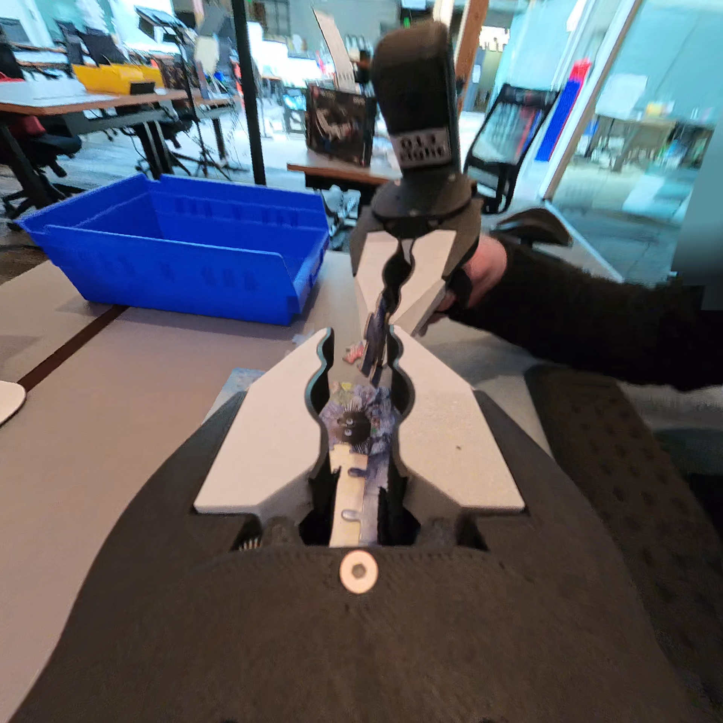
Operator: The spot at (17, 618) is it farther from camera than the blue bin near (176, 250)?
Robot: no
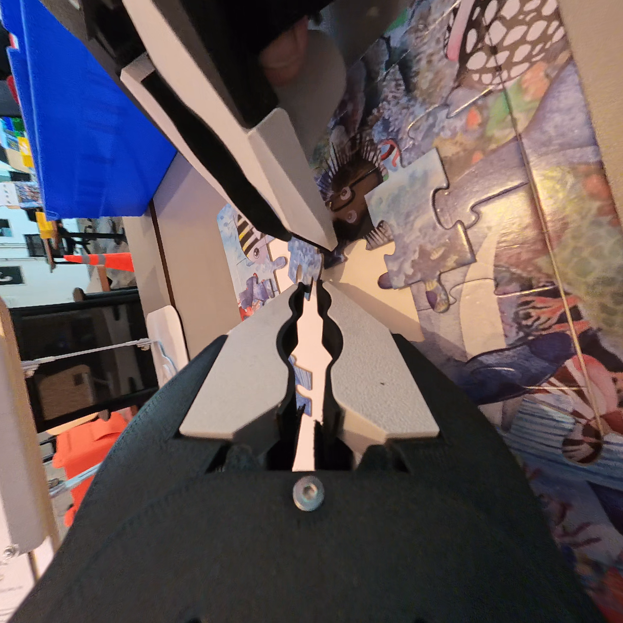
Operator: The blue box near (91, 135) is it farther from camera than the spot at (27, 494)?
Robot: no
